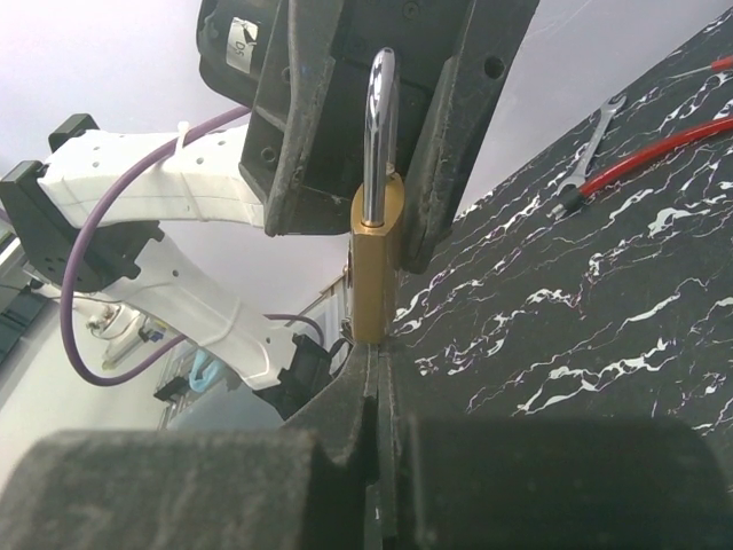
What's nearer the camera in this picture, point <486, 226> or point <442, 362>? Tell me briefly.
That would be point <442, 362>.
Can you tell how far point <202, 346> is from the camera? I need it in cm. Tell me briefly.
It's 52.0 cm away.
Depth of point <10, 285> from the viewer? I need it in cm. Tell me briefly.
98.5 cm.
Is it the case that point <572, 68> is closer to the camera than point <215, 274>?
Yep
Tell me how far into the scene point <121, 213> sits, measured from the camera. I need it in cm. Tell me briefly.
Point <121, 213> sits about 38.4 cm away.
